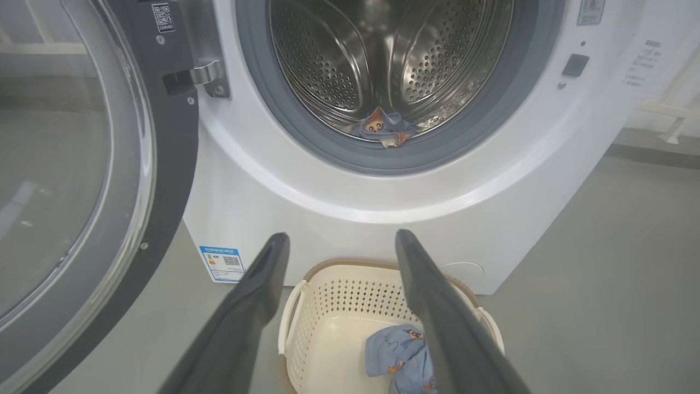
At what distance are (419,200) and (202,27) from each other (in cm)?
33.6

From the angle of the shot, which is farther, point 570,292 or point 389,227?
point 570,292

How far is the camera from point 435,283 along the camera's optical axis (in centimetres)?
7.6

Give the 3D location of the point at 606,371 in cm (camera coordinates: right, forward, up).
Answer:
(45.7, 45.0, -32.3)

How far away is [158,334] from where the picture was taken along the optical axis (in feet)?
1.50

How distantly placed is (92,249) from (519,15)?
428mm

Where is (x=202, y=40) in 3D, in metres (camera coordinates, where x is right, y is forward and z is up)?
(-0.143, 0.253, 0.145)

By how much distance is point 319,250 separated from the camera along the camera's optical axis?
17.94 inches

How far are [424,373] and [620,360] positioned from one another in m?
0.42

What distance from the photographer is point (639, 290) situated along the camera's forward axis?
0.58 meters

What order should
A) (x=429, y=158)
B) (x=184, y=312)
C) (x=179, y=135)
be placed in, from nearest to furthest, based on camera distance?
(x=179, y=135), (x=429, y=158), (x=184, y=312)

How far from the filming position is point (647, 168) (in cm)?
104.0

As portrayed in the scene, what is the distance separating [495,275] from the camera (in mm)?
507

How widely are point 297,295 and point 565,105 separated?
17.01 inches

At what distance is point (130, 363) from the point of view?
418 millimetres

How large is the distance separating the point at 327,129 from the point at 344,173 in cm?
6.4

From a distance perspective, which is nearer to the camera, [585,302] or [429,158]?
[429,158]

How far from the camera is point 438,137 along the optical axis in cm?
36.7

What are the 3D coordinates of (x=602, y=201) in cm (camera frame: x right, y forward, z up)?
(81.6, 83.9, -3.3)

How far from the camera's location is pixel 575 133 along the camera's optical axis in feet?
1.03

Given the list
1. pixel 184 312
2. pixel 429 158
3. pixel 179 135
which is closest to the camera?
pixel 179 135

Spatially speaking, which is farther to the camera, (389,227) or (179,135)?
(389,227)

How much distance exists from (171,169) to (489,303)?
0.59 m
